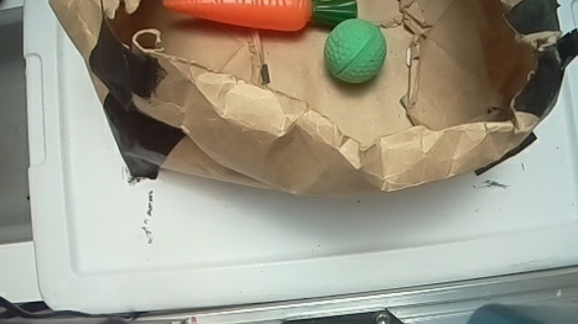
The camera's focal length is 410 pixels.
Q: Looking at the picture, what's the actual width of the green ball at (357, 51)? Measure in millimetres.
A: 40
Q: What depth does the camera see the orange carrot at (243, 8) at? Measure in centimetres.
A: 26.4
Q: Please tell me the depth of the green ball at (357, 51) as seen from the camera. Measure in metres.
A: 0.260
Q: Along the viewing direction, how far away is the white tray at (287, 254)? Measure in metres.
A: 0.277
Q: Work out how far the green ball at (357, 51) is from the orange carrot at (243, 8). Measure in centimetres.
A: 8.0
